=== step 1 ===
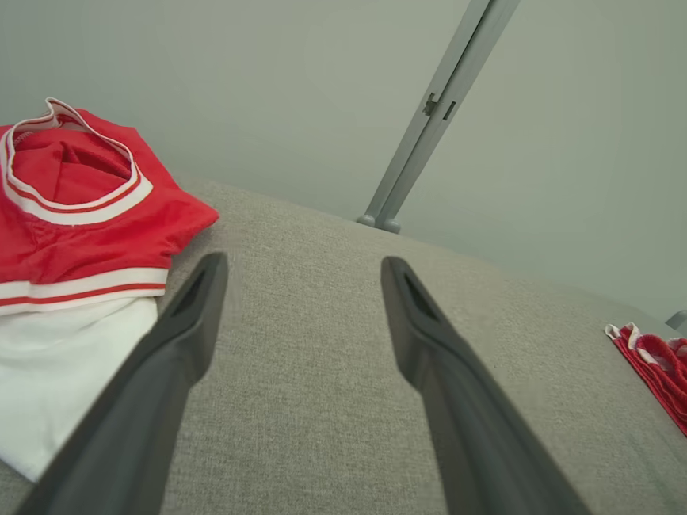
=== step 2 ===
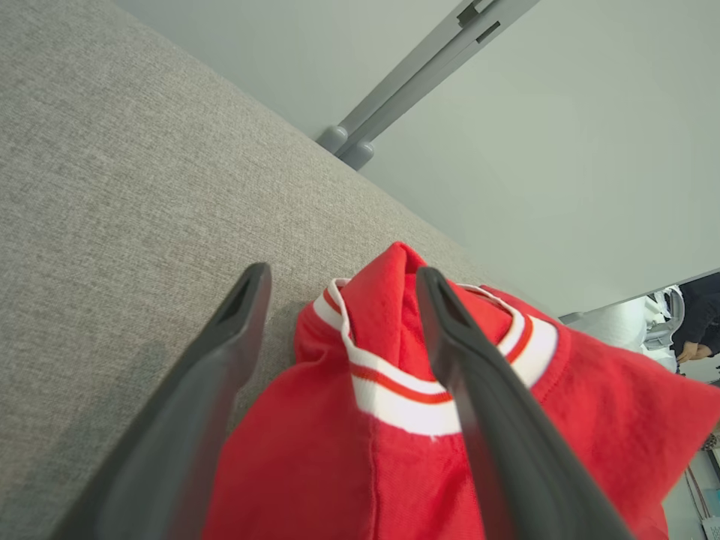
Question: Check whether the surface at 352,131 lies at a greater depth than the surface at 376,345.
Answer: yes

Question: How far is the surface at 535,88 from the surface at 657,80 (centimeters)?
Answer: ~16.0 centimeters

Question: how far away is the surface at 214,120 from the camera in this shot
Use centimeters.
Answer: I'd estimate 18.5 centimeters.

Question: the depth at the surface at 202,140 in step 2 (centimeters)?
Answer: 17.4 centimeters, roughly.

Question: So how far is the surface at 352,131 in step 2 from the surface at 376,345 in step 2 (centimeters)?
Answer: approx 52.0 centimeters

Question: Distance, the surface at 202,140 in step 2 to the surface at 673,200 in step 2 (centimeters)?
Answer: About 84.4 centimeters.

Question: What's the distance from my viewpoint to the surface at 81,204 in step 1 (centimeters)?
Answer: Its depth is about 21.3 centimeters.

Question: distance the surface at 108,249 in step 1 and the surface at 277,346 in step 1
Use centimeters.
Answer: Around 11.6 centimeters.

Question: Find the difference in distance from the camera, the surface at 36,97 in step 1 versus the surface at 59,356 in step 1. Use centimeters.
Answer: The gap is 29.4 centimeters.

